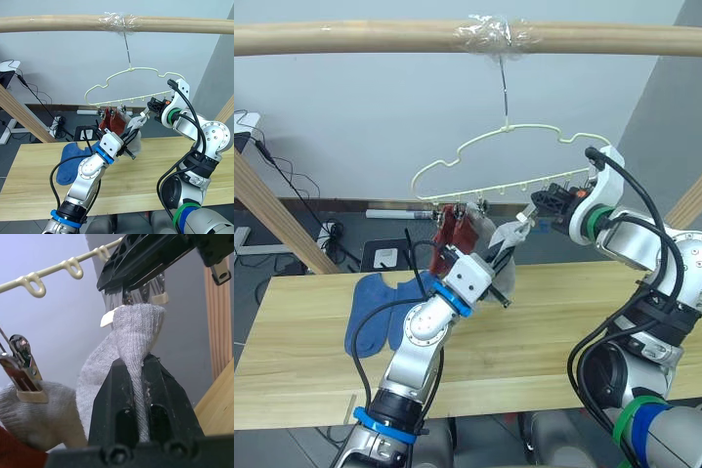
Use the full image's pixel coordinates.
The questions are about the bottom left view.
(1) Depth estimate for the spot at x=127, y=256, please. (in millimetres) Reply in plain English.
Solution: That's 127 mm.
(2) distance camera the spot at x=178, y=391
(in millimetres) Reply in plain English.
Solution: Around 71 mm.
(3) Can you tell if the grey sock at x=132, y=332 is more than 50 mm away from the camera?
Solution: Yes
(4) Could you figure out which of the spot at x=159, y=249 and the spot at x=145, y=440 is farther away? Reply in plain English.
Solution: The spot at x=159, y=249 is the farther one.
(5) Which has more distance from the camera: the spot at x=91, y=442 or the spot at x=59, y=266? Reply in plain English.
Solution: Looks like the spot at x=59, y=266.
